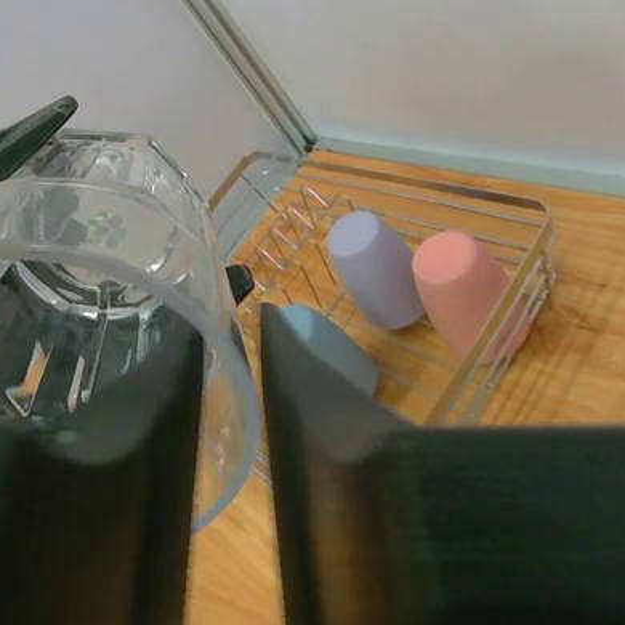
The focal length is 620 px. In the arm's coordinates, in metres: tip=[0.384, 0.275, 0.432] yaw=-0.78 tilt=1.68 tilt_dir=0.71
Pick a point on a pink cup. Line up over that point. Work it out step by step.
Pink cup: at (468, 290)
Going straight down, the gripper lands at: (232, 325)
Offset right in the picture ≈ 0.022 m
Offset up in the picture ≈ 0.229 m
Picture right, in the arm's axes = (cos(yaw), sin(yaw)) = (cos(-0.78), sin(-0.78)) = (0.711, -0.703)
Picture up, in the arm's axes = (-sin(yaw), cos(yaw)) = (0.703, 0.711)
Move = offset right · picture right + offset up · picture up = 0.022 · (0.711, -0.703) + 0.229 · (0.703, 0.711) = (0.177, 0.147) m
Target = tip + move = (0.384, 0.275) + (0.177, 0.147) = (0.561, 0.422) m
Distance to move = √(0.177² + 0.147²) = 0.230 m
Lined up before the move (within 0.02 m)? 0.230 ≥ 0.02, so no
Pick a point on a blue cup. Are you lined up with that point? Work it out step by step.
Blue cup: at (330, 346)
Going straight down, the gripper lands at: (232, 325)
Offset right in the picture ≈ -0.103 m, ignoring height (the point only appears right of the landing spot because of the viewpoint)
Offset up in the picture ≈ 0.242 m, ignoring height (the point only appears below the landing spot because of the viewpoint)
Picture right, in the arm's axes = (cos(yaw), sin(yaw)) = (cos(-0.78), sin(-0.78)) = (0.711, -0.703)
Picture up, in the arm's axes = (-sin(yaw), cos(yaw)) = (0.703, 0.711)
Move = offset right · picture right + offset up · picture up = -0.103 · (0.711, -0.703) + 0.242 · (0.703, 0.711) = (0.097, 0.244) m
Target = tip + move = (0.384, 0.275) + (0.097, 0.244) = (0.481, 0.519) m
Distance to move = √(0.097² + 0.244²) = 0.263 m
Lined up (within 0.02 m)? 0.263 ≥ 0.02, so no
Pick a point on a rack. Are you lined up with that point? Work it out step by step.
Rack: at (542, 244)
Going straight down, the gripper lands at: (232, 325)
Offset right in the picture ≈ 0.085 m
Offset up in the picture ≈ 0.254 m
Picture right, in the arm's axes = (cos(yaw), sin(yaw)) = (cos(-0.78), sin(-0.78)) = (0.711, -0.703)
Picture up, in the arm's axes = (-sin(yaw), cos(yaw)) = (0.703, 0.711)
Move = offset right · picture right + offset up · picture up = 0.085 · (0.711, -0.703) + 0.254 · (0.703, 0.711) = (0.239, 0.121) m
Target = tip + move = (0.384, 0.275) + (0.239, 0.121) = (0.623, 0.396) m
Distance to move = √(0.239² + 0.121²) = 0.268 m
Lined up (within 0.02 m)? 0.268 ≥ 0.02, so no
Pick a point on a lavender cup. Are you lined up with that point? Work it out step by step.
Lavender cup: at (372, 270)
Going straight down, the gripper lands at: (232, 325)
Offset right in the picture ≈ -0.048 m, ignoring height (the point only appears right of the landing spot because of the viewpoint)
Offset up in the picture ≈ 0.293 m
Picture right, in the arm's axes = (cos(yaw), sin(yaw)) = (cos(-0.78), sin(-0.78)) = (0.711, -0.703)
Picture up, in the arm's axes = (-sin(yaw), cos(yaw)) = (0.703, 0.711)
Move = offset right · picture right + offset up · picture up = -0.048 · (0.711, -0.703) + 0.293 · (0.703, 0.711) = (0.172, 0.242) m
Target = tip + move = (0.384, 0.275) + (0.172, 0.242) = (0.556, 0.517) m
Distance to move = √(0.172² + 0.242²) = 0.297 m
Lined up (within 0.02 m)? 0.297 ≥ 0.02, so no
